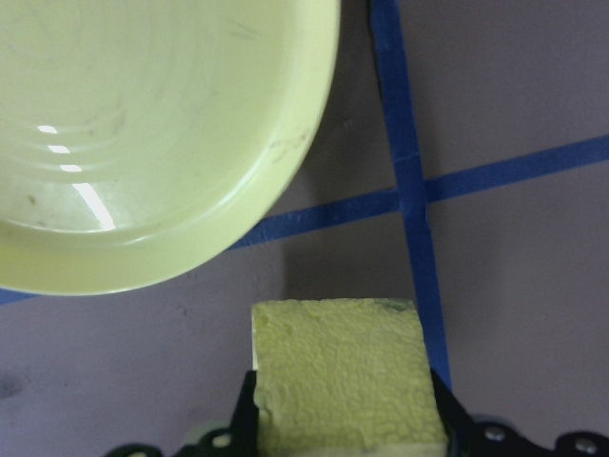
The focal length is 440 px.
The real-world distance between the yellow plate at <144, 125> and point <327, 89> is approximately 6.6 cm.
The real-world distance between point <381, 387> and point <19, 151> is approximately 14.7 cm.
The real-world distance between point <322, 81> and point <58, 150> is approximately 9.7 cm.
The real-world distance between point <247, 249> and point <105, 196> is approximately 5.8 cm.
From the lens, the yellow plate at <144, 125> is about 15.3 cm away.
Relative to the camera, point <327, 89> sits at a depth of 13.5 cm.
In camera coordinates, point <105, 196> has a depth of 16.3 cm.
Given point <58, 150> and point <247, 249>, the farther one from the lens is point <247, 249>.
